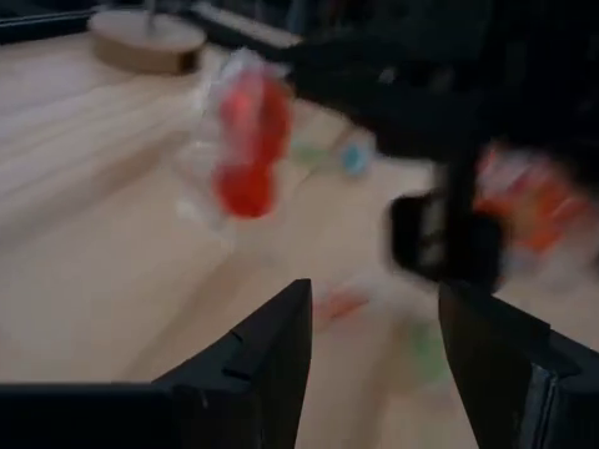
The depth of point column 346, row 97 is 13.8 centimetres.
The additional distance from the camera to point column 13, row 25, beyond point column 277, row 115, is 37.2 centimetres.
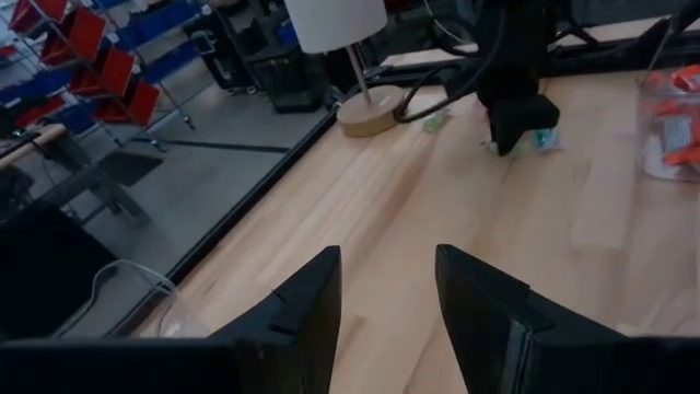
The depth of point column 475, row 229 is 41.1 centimetres.
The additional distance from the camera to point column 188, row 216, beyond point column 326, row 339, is 235.7 centimetres.
